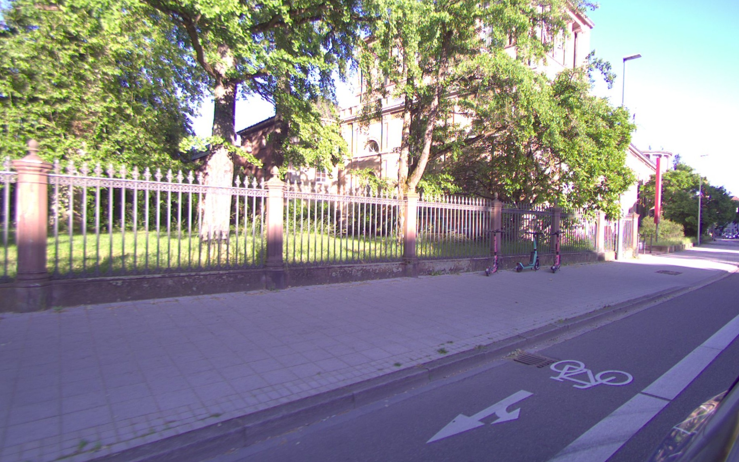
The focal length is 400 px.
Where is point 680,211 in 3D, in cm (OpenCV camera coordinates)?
(3320, -197, 4349)

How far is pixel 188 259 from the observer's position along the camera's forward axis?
7.85 meters

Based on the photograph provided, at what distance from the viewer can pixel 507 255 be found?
12.6m

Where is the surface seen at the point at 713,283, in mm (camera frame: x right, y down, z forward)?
(9834, 1449, 11653)

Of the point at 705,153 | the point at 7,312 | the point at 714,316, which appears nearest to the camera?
the point at 7,312

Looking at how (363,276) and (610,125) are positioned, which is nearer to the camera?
(363,276)

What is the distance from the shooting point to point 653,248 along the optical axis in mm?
24354

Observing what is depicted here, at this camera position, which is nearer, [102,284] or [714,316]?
[102,284]

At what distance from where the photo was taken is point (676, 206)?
144ft

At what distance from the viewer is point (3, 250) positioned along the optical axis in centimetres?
1077

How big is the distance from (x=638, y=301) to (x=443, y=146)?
8027mm

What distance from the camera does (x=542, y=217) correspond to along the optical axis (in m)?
16.4

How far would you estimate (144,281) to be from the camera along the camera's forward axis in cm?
640

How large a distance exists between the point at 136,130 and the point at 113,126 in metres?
1.23

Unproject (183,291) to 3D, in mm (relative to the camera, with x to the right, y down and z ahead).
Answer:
(-3148, 987, 6741)

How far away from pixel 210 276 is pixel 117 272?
1.39 metres

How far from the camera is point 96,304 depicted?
587 cm

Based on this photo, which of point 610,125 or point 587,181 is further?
point 587,181

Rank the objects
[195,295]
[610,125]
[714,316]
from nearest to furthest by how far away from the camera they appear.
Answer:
[195,295] < [714,316] < [610,125]

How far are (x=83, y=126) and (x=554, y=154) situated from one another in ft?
72.5

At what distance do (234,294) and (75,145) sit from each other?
17.7 meters

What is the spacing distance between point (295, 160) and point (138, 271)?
7854 mm

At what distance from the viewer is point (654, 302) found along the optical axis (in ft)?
28.8
